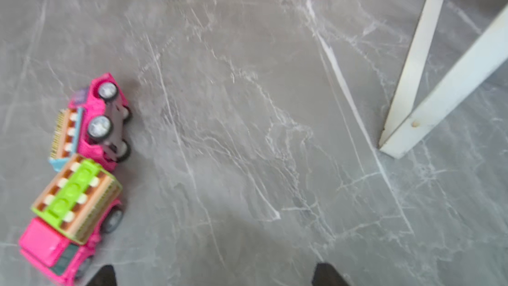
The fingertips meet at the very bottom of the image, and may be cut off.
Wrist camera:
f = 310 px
lateral correction for the truck located at 71,213: 6 centimeters left
the car located at 98,122 offset from gripper (L/R): 6 centimeters left
axial distance tip to the car located at 98,122: 8 centimeters
